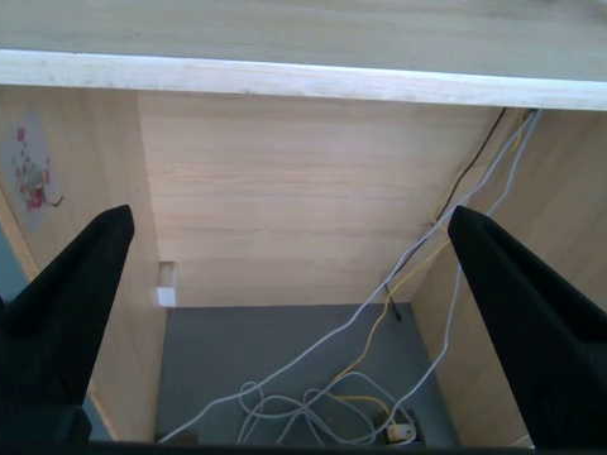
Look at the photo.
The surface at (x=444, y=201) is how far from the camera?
I'd say 38.5 in.
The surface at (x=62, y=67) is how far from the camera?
I'd say 8.7 in.
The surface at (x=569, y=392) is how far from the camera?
I'd say 3.4 in.
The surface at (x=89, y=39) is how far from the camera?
I'd say 8.9 in.
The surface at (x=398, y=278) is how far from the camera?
I'd say 45.8 in.
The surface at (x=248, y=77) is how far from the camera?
I'd say 9.3 in.
